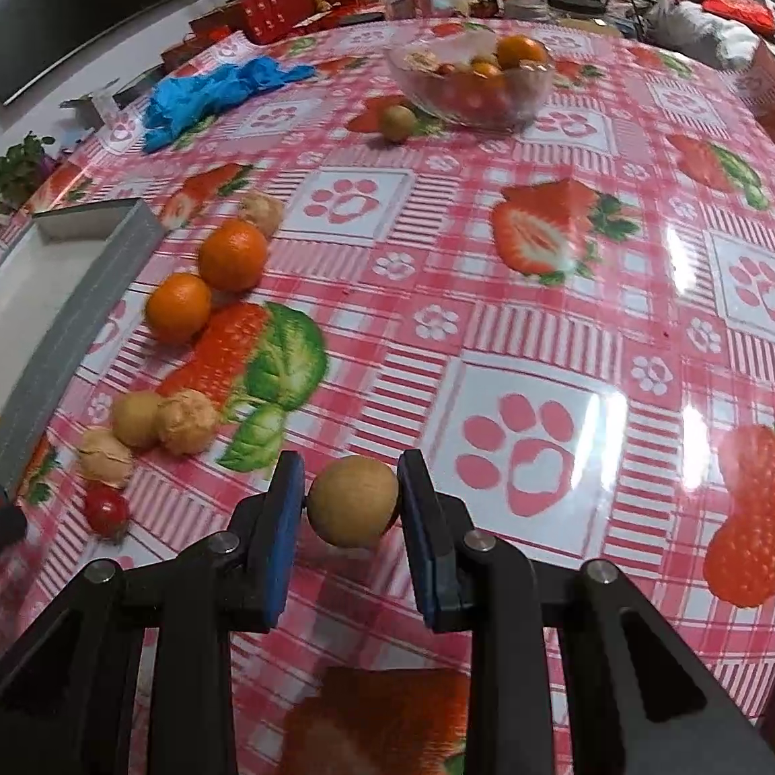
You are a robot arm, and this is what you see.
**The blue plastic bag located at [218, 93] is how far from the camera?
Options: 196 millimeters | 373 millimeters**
373 millimeters

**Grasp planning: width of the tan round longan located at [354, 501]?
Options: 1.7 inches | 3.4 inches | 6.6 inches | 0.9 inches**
0.9 inches

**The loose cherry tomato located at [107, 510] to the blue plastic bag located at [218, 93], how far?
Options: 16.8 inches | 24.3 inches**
16.8 inches

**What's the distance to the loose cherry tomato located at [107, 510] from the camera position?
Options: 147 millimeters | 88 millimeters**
147 millimeters

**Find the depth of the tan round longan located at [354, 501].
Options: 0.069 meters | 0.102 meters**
0.102 meters

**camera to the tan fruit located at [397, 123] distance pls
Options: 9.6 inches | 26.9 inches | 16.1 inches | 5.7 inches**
9.6 inches

